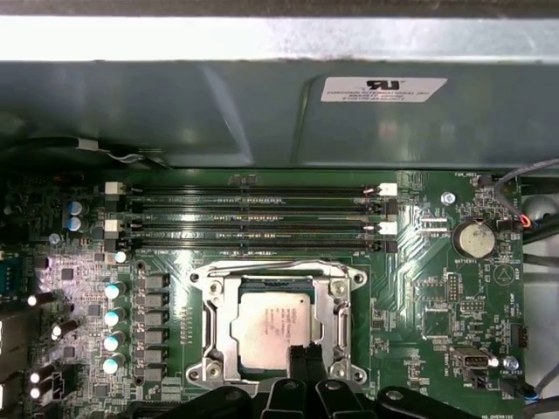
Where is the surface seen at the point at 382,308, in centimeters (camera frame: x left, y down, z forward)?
(-6.0, 5.4, 19.8)

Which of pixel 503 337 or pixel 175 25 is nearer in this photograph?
pixel 175 25

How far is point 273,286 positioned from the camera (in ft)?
0.637

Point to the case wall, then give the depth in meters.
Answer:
(263, 122), 0.122 meters

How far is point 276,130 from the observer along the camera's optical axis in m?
0.131

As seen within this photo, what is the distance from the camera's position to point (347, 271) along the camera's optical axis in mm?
195

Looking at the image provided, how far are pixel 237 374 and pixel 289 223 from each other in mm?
89

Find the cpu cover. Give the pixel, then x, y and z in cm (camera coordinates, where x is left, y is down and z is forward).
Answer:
(216, 325), at (3.5, 6.2, 19.4)

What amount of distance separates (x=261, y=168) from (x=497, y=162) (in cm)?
13.1

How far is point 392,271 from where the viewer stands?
19.9 cm

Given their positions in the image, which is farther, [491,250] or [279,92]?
[491,250]

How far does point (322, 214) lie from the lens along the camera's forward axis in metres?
0.198

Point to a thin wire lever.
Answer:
[279, 264]

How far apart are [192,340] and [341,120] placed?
5.89 inches

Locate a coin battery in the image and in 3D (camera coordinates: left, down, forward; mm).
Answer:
(478,237), at (-113, 13, 193)

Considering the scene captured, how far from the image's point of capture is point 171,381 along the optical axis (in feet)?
0.647

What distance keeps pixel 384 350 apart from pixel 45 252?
20.5cm

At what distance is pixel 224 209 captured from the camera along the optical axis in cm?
19.9

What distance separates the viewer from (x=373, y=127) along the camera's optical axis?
0.417 ft

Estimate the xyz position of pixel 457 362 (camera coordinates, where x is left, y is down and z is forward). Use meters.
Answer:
(-0.103, 0.085, 0.197)

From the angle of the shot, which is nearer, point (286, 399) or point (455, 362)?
point (286, 399)
